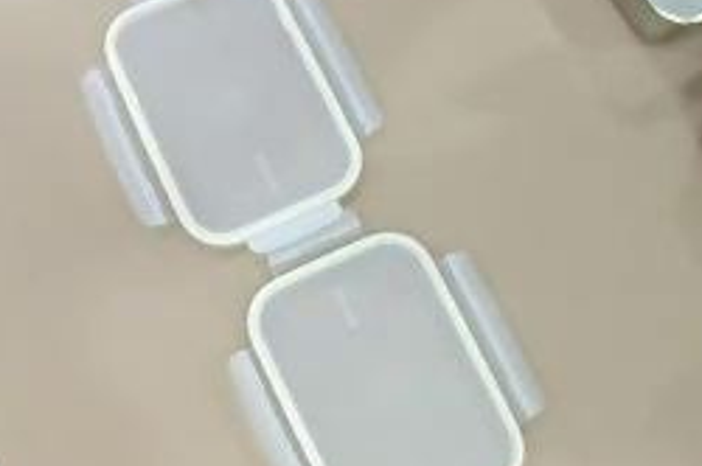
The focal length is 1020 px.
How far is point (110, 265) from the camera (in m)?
0.643
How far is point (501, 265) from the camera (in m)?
0.686
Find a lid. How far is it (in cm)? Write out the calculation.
Location: (397, 416)
Opposite edges: (292, 434), (475, 343)
Span in pixels = √((475 - 292)² + (434 - 343)²) = 204 px
Real span ≈ 13.4 cm
Depth = focal length · real span / span in pixels = 1020 · 13.4 / 204 = 67.0 cm
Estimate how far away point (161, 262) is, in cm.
65.0
